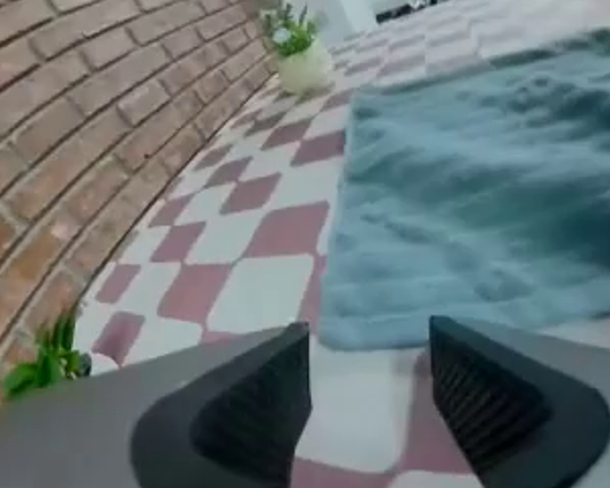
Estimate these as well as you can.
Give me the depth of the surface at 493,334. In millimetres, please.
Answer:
Approximately 91 mm.
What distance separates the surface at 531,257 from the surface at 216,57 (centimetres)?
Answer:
Approximately 79.1 cm.
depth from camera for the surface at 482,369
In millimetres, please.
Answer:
Approximately 82 mm.
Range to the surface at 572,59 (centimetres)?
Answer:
Approximately 21.5 cm.
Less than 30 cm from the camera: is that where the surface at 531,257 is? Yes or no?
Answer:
Yes.
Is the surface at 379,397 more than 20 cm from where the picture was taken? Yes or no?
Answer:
No.
